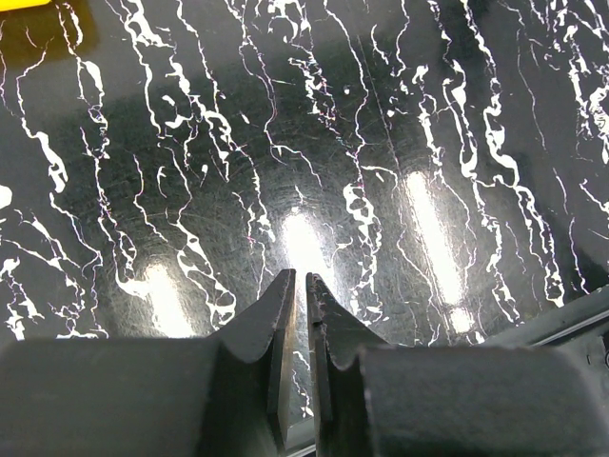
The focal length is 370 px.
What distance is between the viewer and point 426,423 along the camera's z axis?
0.110 feet

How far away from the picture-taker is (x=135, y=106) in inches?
12.77

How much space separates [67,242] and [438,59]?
15.47 inches

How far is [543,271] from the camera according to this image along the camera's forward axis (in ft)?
1.327

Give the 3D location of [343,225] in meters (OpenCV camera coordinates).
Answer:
(0.037, -0.007, 0.361)

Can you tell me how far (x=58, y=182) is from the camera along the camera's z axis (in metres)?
0.313

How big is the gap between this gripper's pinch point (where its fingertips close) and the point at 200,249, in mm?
209

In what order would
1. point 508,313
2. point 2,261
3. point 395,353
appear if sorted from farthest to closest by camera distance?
point 508,313 > point 2,261 > point 395,353

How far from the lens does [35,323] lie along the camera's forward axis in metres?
0.311

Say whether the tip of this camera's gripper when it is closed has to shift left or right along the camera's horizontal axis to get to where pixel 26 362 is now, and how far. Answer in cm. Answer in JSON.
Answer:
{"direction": "left", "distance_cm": 2.3}

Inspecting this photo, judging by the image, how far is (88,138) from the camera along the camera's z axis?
1.041 feet

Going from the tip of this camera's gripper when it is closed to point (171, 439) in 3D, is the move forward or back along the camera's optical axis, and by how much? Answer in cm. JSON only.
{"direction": "back", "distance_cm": 11.2}

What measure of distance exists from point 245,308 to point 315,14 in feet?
1.128

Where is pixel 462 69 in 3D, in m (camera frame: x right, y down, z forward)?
(0.163, -0.169, 0.383)

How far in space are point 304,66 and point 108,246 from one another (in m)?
0.242

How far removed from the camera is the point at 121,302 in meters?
0.324

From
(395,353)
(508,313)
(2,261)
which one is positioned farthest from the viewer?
(508,313)

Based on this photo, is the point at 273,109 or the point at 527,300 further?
the point at 527,300

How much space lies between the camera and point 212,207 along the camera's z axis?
338 millimetres

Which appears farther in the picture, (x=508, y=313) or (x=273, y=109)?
(x=508, y=313)

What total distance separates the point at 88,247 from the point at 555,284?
0.475 metres

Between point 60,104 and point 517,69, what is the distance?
449 millimetres

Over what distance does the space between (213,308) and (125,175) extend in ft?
0.465

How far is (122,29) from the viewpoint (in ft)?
1.055

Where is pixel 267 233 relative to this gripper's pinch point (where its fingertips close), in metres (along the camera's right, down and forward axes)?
(-0.034, -0.018, 0.198)

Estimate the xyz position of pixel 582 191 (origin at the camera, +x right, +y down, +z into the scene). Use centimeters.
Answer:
(31.1, -4.5, 41.3)

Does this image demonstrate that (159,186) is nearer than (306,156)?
Yes
